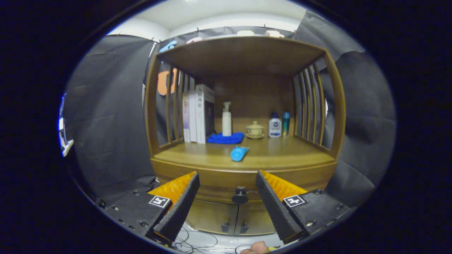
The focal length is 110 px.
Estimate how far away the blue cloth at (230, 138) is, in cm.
45.6
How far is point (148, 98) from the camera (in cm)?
25.6
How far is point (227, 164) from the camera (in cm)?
25.7
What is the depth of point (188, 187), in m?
0.100
